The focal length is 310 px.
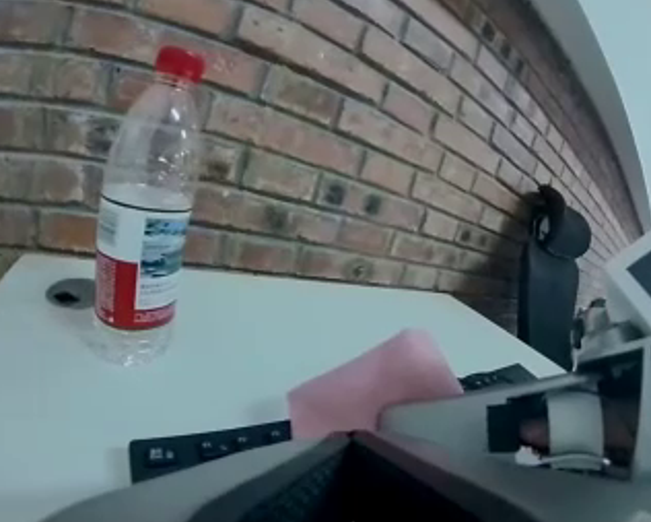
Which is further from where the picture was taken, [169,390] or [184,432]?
[169,390]

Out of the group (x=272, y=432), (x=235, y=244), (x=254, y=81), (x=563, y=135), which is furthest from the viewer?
(x=563, y=135)

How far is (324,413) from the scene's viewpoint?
172mm

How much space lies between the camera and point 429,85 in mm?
497

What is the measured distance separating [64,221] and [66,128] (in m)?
0.111

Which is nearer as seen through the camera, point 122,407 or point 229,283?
point 122,407

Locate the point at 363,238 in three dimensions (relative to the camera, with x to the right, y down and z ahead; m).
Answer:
(0.068, -0.041, 0.551)

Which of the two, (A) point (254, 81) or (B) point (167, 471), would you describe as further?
(A) point (254, 81)

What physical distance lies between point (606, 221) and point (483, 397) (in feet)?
5.677

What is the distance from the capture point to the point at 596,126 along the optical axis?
83.9 cm

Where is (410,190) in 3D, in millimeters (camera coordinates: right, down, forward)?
(158, -132, 563)

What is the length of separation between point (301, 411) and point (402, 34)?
0.547 m

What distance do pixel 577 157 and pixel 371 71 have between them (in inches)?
33.90

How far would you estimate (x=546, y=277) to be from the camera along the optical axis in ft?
2.190

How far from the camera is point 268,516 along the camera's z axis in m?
0.060

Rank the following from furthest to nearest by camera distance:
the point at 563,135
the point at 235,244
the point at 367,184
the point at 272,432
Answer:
1. the point at 563,135
2. the point at 367,184
3. the point at 235,244
4. the point at 272,432

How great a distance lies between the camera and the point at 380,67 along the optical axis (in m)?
0.445

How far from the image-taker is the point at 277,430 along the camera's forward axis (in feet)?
0.562

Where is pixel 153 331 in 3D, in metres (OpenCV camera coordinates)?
(-0.133, 0.052, 0.220)

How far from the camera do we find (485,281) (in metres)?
0.802

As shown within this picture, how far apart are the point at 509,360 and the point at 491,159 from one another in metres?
0.442

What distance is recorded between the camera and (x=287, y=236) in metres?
0.481

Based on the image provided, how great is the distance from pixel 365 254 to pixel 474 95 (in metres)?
0.392
